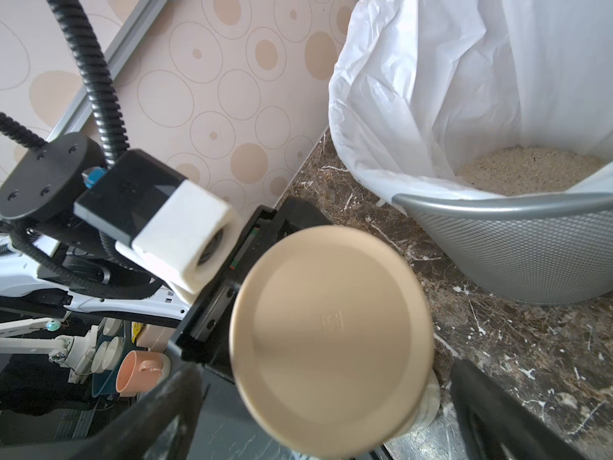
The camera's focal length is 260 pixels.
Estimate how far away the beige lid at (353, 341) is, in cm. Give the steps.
Actual size ≈ 7.7 cm
Edges: (230, 341), (433, 341)
Size in pixels = 433 - 230 = 203 px
Depth = focal length * actual size / size in pixels = 260 * 7.7 / 203 = 9.9 cm
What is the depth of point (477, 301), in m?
0.345
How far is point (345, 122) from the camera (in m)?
0.206
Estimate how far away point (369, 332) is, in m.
0.100
